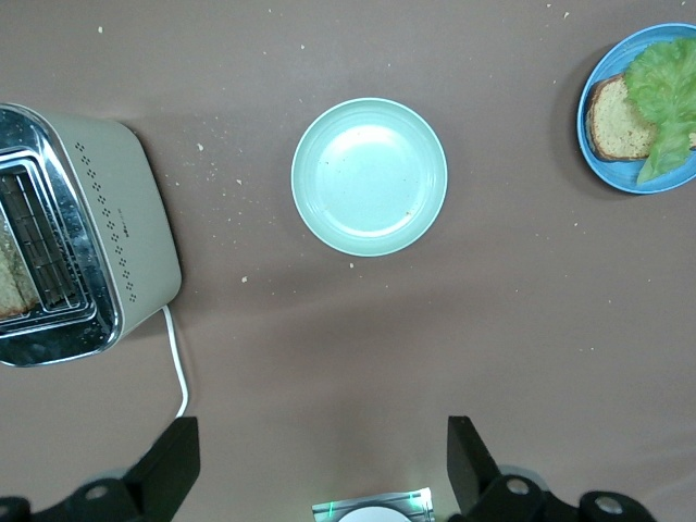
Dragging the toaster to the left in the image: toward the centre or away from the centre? away from the centre
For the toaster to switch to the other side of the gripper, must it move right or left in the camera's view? right
